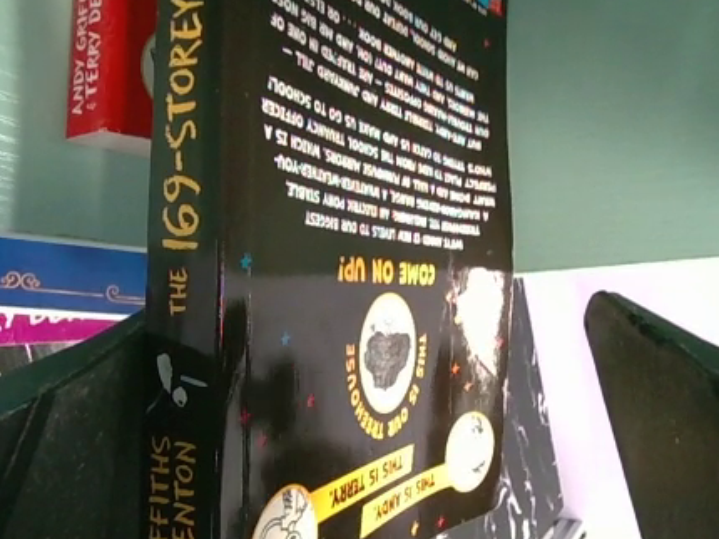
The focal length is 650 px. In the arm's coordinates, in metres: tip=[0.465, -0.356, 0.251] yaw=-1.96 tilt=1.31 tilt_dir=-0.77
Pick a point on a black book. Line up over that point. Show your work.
Black book: pixel (331, 230)
Going straight down, the gripper lands at: (367, 306)
Error right in the picture ≈ -0.018 m
Error up in the picture ≈ 0.014 m
Picture right, in the arm's axes = (cos(yaw), sin(yaw)) = (cos(-1.96), sin(-1.96)) = (-0.379, -0.925)
Picture up, in the arm's axes = (-sin(yaw), cos(yaw)) = (0.925, -0.379)
Move = error right × picture right + error up × picture up = -0.018 × (-0.379, -0.925) + 0.014 × (0.925, -0.379) = (0.020, 0.011) m
Target = tip + move = (0.465, -0.356) + (0.020, 0.011) = (0.485, -0.345) m
Length of the move = √(0.020² + 0.011²) = 0.023 m
Lined up before moving (within 0.02 m)? 0.023 ≥ 0.02, so no
